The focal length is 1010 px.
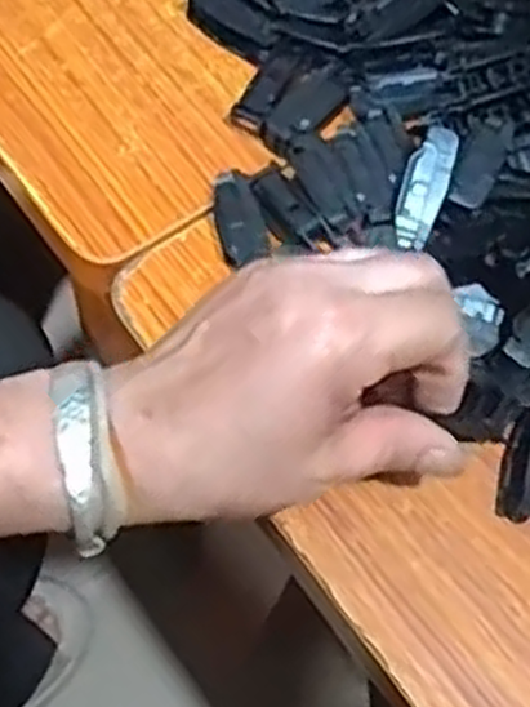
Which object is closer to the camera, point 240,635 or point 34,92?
point 34,92

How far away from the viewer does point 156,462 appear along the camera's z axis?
1.014 ft

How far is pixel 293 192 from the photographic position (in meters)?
0.42

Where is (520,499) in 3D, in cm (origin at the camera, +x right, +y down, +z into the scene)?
(9.3, 5.4, 37.3)

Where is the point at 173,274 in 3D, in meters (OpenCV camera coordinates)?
(-0.038, -0.033, 0.415)

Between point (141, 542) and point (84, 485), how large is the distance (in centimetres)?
62.9

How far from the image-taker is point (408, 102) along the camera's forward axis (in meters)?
0.44

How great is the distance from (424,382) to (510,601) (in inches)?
3.68

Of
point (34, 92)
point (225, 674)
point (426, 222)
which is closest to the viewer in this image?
point (426, 222)

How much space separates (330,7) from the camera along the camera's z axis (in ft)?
1.47

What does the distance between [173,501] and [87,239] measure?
148 mm

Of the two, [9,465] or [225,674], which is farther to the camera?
[225,674]

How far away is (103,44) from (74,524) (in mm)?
242

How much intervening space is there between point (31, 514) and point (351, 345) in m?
0.11

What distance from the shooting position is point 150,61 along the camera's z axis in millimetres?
456

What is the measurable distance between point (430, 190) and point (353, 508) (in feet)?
0.42

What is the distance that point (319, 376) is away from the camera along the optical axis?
0.31 m

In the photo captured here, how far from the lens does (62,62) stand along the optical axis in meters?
0.45

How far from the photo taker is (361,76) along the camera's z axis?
1.429 feet

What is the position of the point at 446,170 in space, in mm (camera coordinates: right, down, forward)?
(72, -72, 400)

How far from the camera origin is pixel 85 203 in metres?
0.42

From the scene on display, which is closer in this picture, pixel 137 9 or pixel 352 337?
pixel 352 337

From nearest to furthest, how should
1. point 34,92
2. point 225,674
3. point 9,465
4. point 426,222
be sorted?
point 9,465 < point 426,222 < point 34,92 < point 225,674
